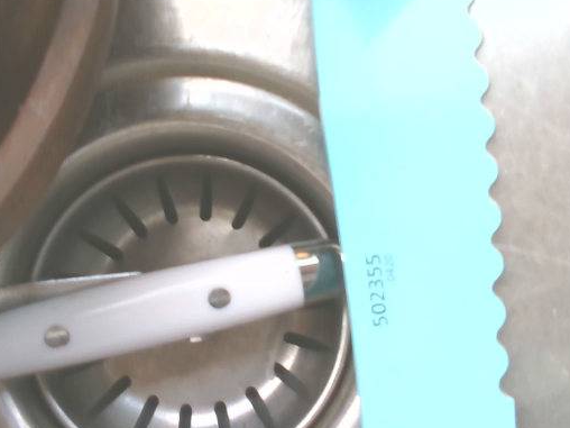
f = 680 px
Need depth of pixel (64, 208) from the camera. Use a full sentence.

The distance from the camera to pixel (64, 208) is 16.1 cm.

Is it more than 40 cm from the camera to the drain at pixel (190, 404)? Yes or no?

No.

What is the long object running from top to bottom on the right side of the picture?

It is a light blue strip with one wavy edge and a printed number, probably part of the gripper.

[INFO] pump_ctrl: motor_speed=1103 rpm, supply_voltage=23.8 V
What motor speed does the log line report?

1103 rpm

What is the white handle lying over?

The white handle is lying over the round slotted drain strainer.

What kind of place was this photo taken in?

A metal sink

